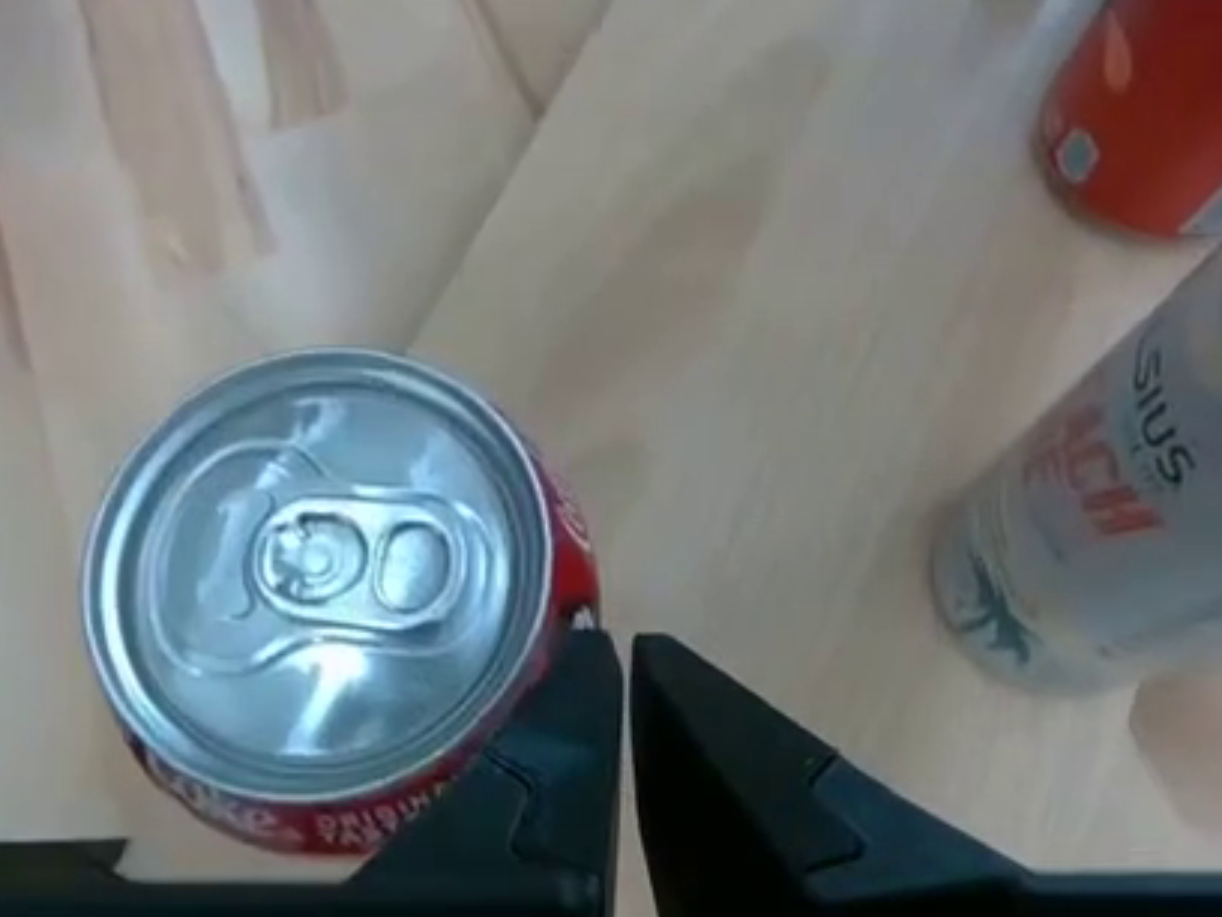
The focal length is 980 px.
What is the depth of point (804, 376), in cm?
25.4
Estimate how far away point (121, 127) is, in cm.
34.5
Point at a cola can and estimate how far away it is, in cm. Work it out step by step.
Pixel: (345, 585)
Opposite edges: (150, 777), (482, 402)
Size in pixels = √((482 − 150)² + (777 − 402)²) = 501 px
Actual size ≈ 5.7 cm
Distance = focal length × actual size / size in pixels = 980 × 5.7 / 501 = 11.1 cm
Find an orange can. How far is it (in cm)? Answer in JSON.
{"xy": [1217, 76], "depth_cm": 21.1}
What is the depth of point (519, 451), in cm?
11.5
